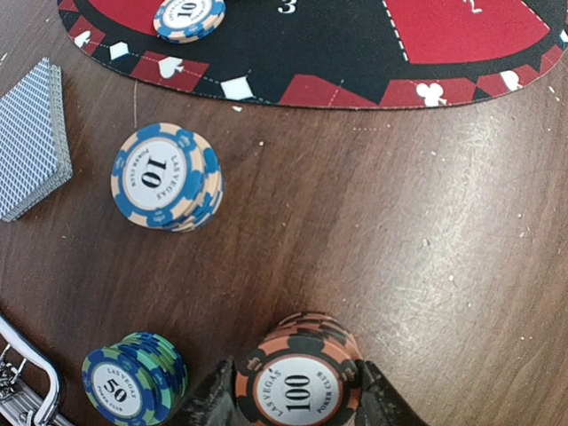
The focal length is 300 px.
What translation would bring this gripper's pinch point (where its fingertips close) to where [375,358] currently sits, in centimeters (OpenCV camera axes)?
(3.7, 0.9, 2.9)

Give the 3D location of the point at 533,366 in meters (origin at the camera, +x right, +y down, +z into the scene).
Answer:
(0.136, 0.082, 0.117)

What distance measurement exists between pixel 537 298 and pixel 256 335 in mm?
147

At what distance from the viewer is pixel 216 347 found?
12.4 centimetres

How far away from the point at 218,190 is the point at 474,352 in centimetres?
14.3

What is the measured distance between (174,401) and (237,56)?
163mm

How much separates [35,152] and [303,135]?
146 millimetres

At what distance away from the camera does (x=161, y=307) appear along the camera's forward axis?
0.126 metres

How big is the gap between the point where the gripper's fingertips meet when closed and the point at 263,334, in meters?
0.034

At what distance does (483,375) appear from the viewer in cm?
11.8

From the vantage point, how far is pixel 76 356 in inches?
4.97

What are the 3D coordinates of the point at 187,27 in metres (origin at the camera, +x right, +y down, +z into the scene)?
(-0.054, -0.100, 0.126)

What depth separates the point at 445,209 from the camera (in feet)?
0.410

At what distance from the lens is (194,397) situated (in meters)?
0.068

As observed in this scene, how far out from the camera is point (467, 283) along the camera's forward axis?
122 mm

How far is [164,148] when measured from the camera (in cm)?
10.3

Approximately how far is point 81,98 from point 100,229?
0.082 m

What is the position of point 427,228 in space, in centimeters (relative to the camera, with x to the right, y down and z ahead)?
(6.0, 0.3, 12.5)

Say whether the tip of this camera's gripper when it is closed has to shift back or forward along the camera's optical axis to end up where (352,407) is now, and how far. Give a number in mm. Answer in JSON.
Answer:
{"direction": "back", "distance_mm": 17}

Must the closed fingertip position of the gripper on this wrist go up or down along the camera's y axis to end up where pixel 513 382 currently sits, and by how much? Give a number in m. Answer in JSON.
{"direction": "down", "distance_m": 0.036}

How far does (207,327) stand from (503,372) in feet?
0.506

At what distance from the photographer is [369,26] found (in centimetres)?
13.0
